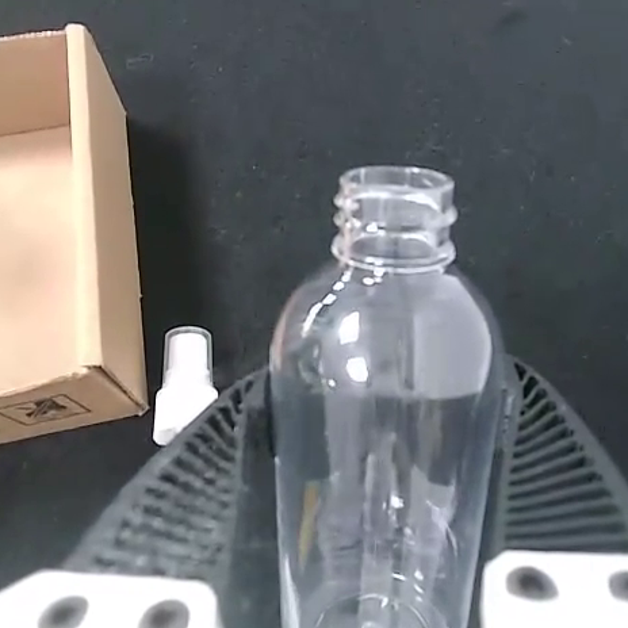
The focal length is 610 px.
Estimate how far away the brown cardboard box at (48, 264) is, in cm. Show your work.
Physical span ≈ 15.9 cm
Opposite edges: (48, 33), (48, 432)
Span in the image = 432 − 33 = 399 px
Distance from the camera = focal length × physical span ÷ span in the image = 610 × 15.9 ÷ 399 = 24.3 cm
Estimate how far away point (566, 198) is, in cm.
28.0
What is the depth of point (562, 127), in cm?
29.7
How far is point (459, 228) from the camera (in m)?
0.273
